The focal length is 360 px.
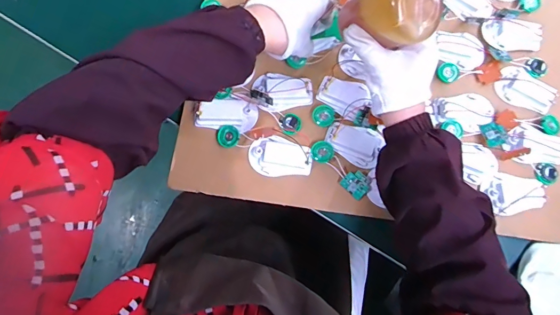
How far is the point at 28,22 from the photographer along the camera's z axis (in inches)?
19.23

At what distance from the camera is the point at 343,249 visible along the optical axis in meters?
0.625

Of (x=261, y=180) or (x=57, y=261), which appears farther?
(x=261, y=180)

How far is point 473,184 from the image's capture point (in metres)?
0.464

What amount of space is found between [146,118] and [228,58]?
9.9cm

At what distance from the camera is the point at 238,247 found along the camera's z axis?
52.1 centimetres

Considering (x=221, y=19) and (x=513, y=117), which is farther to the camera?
(x=513, y=117)

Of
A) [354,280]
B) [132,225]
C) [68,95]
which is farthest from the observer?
[132,225]

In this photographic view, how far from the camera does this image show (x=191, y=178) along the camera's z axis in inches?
17.43

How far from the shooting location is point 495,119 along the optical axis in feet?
1.581

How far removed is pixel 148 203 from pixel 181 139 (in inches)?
30.05

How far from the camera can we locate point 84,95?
0.297m

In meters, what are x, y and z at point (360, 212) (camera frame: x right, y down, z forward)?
(0.100, 0.068, 0.443)

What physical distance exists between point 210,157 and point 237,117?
60mm

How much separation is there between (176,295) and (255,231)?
255 mm

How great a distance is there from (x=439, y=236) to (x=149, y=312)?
0.265 meters

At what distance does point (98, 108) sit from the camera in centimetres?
29.9

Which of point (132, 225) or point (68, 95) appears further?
point (132, 225)

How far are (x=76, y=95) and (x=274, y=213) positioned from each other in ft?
1.404

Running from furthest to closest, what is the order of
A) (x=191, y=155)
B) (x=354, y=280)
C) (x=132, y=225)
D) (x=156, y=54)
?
(x=132, y=225), (x=354, y=280), (x=191, y=155), (x=156, y=54)

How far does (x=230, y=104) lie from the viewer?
0.460m

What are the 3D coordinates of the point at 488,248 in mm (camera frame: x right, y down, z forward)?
(190, 83, 326)

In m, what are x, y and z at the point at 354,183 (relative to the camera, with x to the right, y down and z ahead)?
(0.093, 0.032, 0.447)
